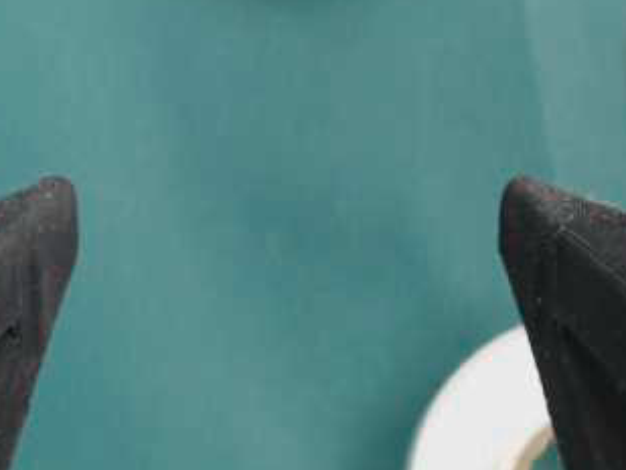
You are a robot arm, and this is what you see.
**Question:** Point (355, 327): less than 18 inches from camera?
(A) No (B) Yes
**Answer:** B

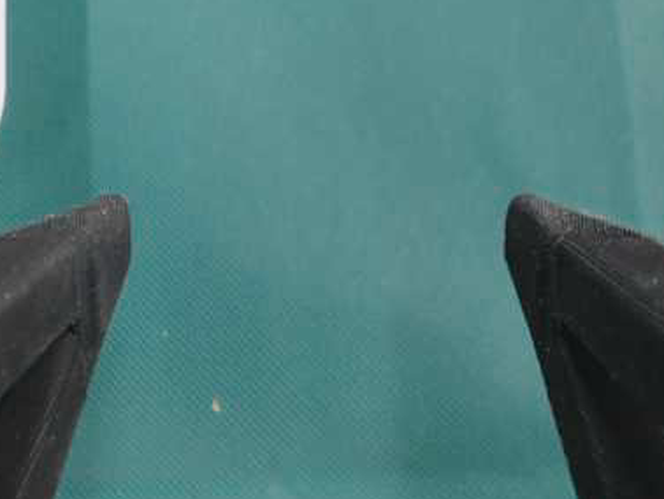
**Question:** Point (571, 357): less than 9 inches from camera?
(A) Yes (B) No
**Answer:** A

